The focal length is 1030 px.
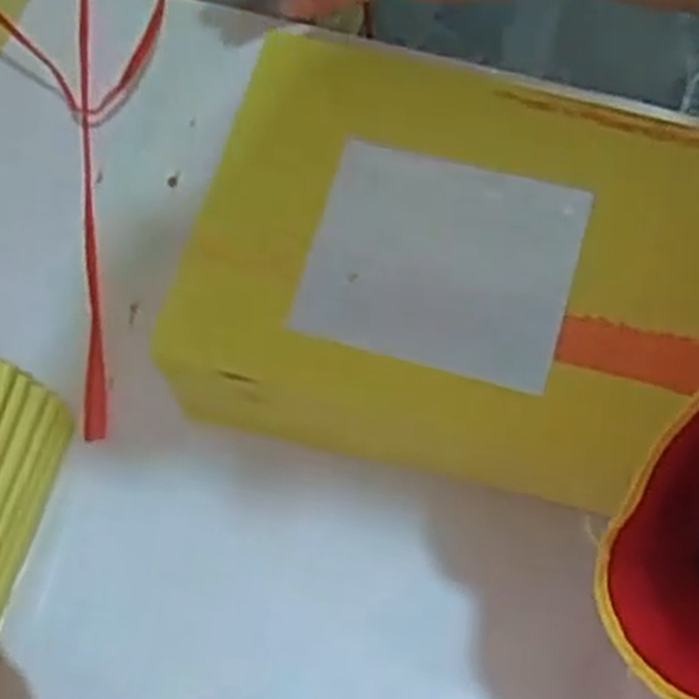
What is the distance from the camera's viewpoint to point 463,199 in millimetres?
423

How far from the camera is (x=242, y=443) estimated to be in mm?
472

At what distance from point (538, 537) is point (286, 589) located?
11.4 centimetres

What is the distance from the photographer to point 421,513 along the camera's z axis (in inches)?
18.06

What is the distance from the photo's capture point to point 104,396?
486 millimetres

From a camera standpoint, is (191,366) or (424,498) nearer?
(191,366)

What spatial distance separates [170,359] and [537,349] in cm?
14.6

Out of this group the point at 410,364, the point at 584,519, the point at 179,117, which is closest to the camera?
the point at 410,364

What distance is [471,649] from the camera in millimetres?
445

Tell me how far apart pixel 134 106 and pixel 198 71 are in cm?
3.7

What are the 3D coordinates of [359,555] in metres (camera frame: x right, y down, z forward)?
(0.004, 0.092, 0.456)

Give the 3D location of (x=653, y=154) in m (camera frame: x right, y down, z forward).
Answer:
(0.128, -0.082, 0.431)

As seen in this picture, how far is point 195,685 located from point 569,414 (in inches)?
7.81

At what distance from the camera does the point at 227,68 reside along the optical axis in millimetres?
534

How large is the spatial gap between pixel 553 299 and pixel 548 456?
6.3 cm

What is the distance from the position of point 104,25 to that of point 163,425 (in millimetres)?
223

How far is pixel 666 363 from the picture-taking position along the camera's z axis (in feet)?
1.30

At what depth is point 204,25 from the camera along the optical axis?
0.54m

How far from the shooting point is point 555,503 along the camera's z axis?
0.45 m

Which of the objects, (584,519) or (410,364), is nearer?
(410,364)

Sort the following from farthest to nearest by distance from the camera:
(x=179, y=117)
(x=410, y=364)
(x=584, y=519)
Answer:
(x=179, y=117) > (x=584, y=519) > (x=410, y=364)

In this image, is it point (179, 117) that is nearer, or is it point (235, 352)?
point (235, 352)

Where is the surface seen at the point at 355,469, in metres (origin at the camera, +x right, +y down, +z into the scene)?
(0.003, 0.054, 0.466)
